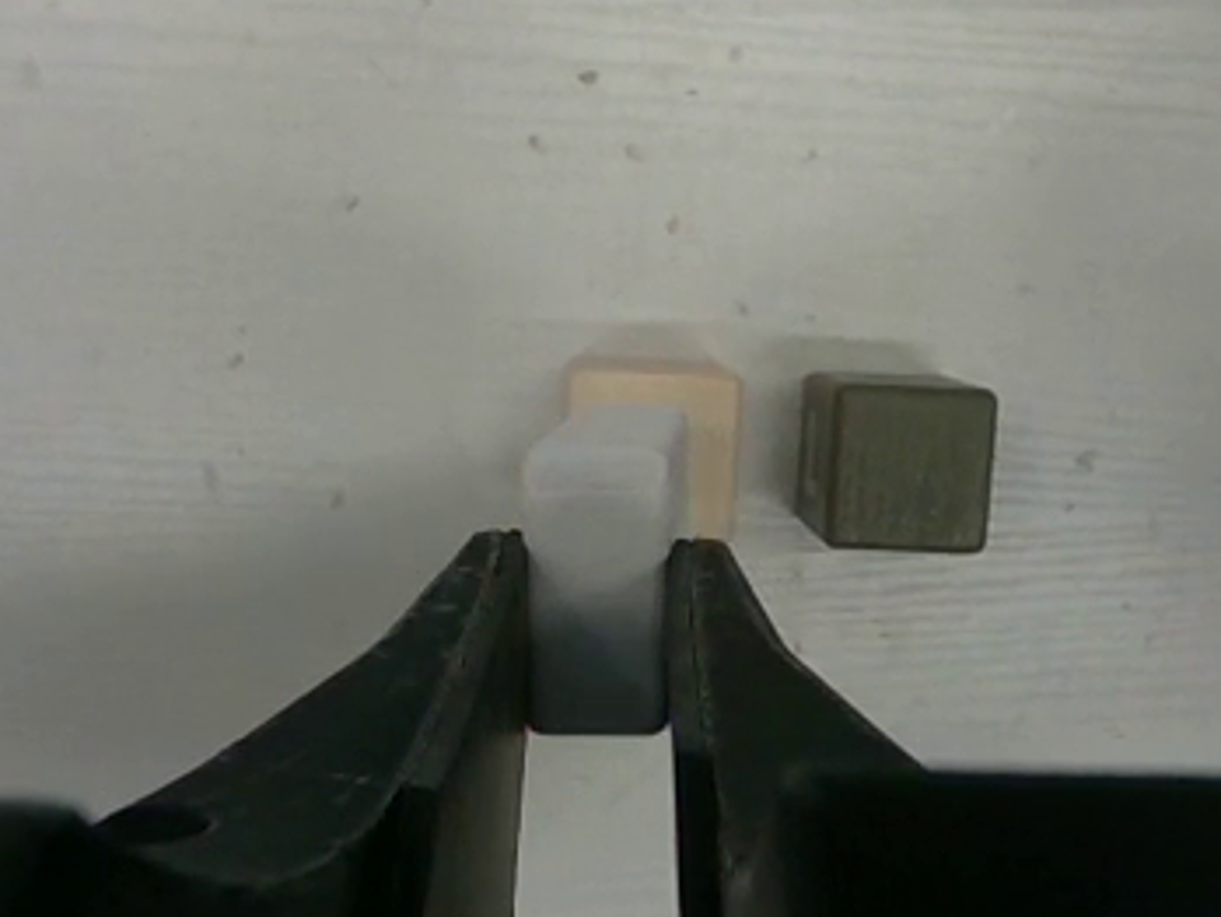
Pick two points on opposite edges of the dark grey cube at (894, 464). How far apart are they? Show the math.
Real size ≈ 3.1 cm
Opposite edges: (891, 551), (899, 376)
Size in the image = √((899 - 891)² + (551 - 376)²) = 175 px
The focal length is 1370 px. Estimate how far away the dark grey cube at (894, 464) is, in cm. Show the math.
Distance = focal length · real size / size in the image = 1370 · 3.1 / 175 = 24.3 cm
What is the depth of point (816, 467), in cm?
24.8
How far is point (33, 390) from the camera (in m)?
0.252
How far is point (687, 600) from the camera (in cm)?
12.1
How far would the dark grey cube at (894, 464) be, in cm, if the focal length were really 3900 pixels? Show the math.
Distance = focal length · real size / size in the image = 3900 · 3.1 / 175 = 69.1 cm
